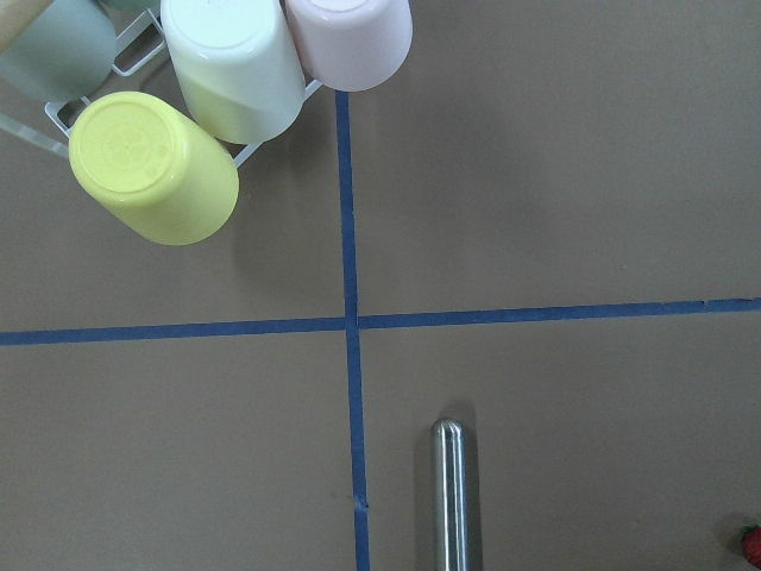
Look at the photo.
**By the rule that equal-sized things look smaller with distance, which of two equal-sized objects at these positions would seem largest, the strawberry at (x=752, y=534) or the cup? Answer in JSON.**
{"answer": "the cup"}

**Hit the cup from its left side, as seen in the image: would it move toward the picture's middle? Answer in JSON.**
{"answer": "yes"}

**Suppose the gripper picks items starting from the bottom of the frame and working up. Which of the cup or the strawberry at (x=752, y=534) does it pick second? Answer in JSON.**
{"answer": "the cup"}

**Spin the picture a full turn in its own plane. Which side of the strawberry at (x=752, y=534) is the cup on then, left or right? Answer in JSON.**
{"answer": "left"}

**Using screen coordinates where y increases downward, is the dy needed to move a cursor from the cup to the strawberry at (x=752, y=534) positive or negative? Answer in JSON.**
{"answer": "positive"}

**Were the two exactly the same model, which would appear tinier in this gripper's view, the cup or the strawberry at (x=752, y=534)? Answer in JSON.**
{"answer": "the strawberry"}

